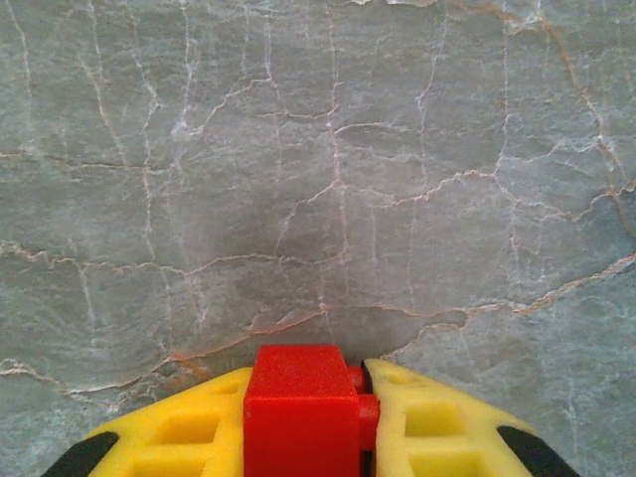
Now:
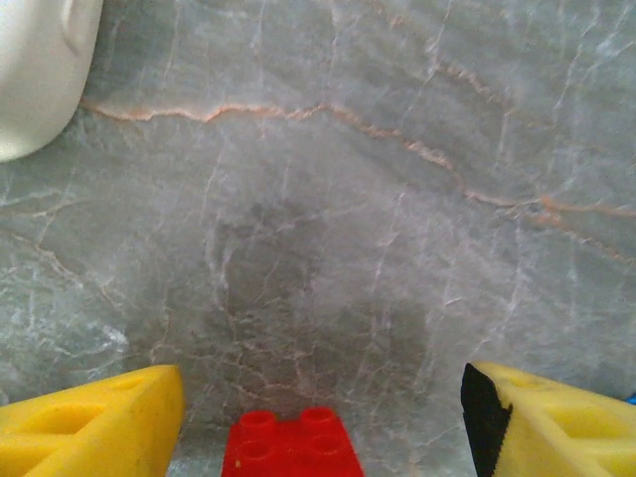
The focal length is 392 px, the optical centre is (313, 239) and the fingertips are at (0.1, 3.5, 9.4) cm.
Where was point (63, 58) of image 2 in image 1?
out of view
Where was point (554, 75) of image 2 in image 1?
[126, 195]
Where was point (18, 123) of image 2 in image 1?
out of view
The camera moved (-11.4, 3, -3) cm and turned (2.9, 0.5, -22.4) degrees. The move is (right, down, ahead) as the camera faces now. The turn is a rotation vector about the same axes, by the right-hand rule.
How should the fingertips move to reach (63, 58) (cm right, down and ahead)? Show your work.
Same point in image 1: out of view, so can't triangulate
Depth by eye: about 9.0 cm
Right of the camera = (x - centre x) * depth / focal length = (63 - 313) * 9.0 / 392 = -5.7 cm
Down from the camera = (y - centre y) * depth / focal length = (58 - 239) * 9.0 / 392 = -4.2 cm
Offset = (right, down, depth) - fingertips = (-5.7, -4.2, 9.0) - (0.1, 3.5, 9.4) = (-5.8, -7.7, -0.4) cm
Between the fingers? no
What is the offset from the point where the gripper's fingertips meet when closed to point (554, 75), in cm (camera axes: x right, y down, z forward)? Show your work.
Same point in image 1: (126, 195)
Lens distortion: small
Without the rotation = (126, 195) rotated by (-2.9, -0.5, 22.4) degrees = (151, 146)
Shift in x = 151 - 554 = -403 px
Pixels from centre = 151 - 313 = -162 px
Depth = (focal length * move right - pixels from centre * move ahead) / shift = (392 * (-11.4) - (-162) * (-3)) / (-403) = (-4468.8 - 486) / (-403) = -4954.8 / (-403) = 12.3 cm
Right of the camera = (x - centre x) * depth / focal length = (554 - 313) * 12.3 / 392 = 7.6 cm
Down from the camera = (y - centre y) * depth / focal length = (75 - 239) * 12.3 / 392 = -5.1 cm
Offset = (right, down, depth) - fingertips = (7.6, -5.1, 12.3) - (0.1, 3.5, 9.4) = (7.5, -8.6, 2.9) cm
Between the fingers? no
